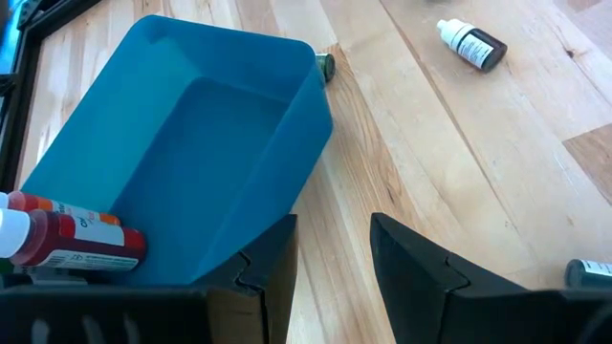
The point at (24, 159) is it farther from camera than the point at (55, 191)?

yes

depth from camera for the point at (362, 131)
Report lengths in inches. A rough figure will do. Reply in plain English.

Measured from the camera, the point at (362, 131) is 9 inches away.

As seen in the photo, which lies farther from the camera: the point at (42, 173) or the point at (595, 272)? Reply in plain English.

Of the point at (42, 173) and the point at (595, 272), the one farther from the camera is the point at (42, 173).

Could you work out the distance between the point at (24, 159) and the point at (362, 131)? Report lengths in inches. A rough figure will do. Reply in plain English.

The distance separating the point at (24, 159) and the point at (362, 131) is roughly 16 inches.

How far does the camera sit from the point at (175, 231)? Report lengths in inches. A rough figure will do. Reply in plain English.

The point at (175, 231) has a depth from the camera of 10 inches.

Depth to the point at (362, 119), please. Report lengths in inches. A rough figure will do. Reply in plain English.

Looking through the camera, the point at (362, 119) is about 9 inches away.

